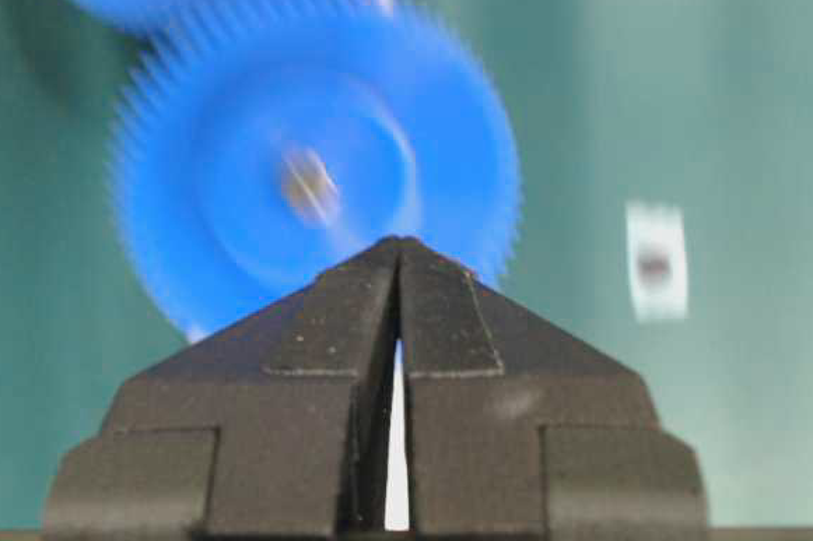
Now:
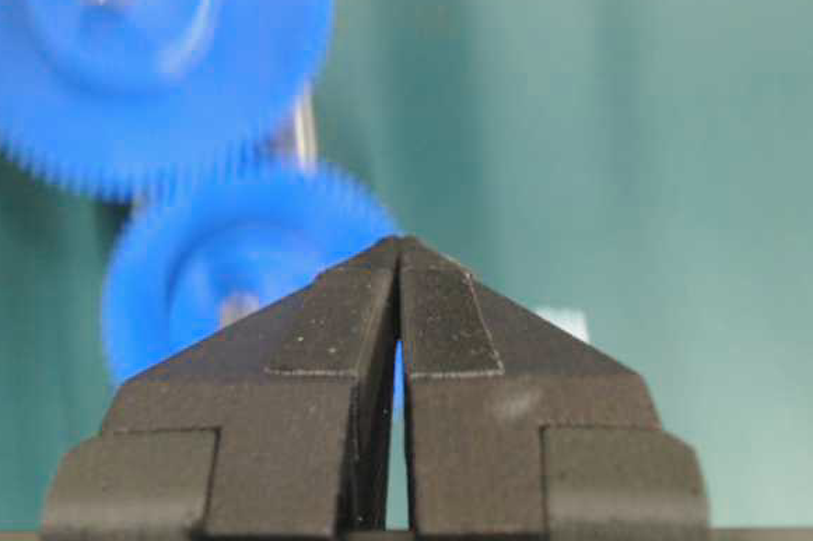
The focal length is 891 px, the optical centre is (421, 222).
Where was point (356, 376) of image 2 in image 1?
on the gripper
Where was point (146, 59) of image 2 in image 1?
out of view
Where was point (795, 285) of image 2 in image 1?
out of view
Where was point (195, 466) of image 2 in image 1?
on the gripper
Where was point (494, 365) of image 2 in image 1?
on the gripper
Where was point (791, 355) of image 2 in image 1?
out of view
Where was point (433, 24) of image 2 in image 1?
out of view
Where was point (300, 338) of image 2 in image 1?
on the gripper
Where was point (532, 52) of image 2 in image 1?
out of view
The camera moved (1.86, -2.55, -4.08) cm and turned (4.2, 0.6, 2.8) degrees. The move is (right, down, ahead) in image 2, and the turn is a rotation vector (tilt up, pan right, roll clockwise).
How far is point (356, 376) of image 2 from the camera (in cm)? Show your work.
Match in image 1: it moves with the camera, so can't triangulate
Estimated depth ≈ 10.1 cm
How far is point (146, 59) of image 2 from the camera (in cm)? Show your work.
Match in image 1: out of view, so can't triangulate
Estimated depth ≈ 25.9 cm
